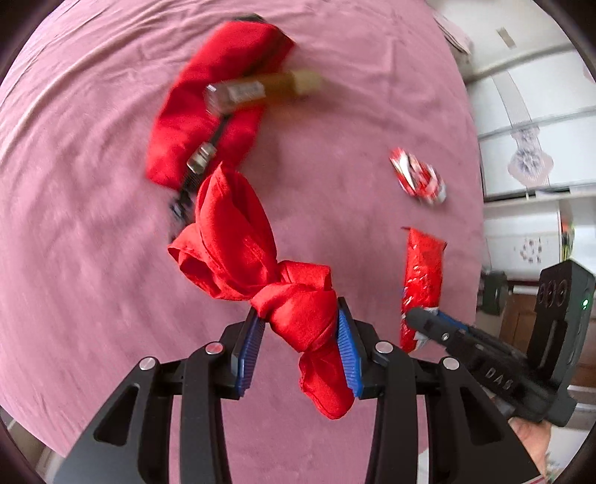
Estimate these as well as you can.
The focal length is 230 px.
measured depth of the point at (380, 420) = 1.9in
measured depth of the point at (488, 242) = 49.3in
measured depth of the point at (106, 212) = 5.5in
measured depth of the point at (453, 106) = 14.1in
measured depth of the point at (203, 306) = 6.7in
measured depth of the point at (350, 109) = 9.3in
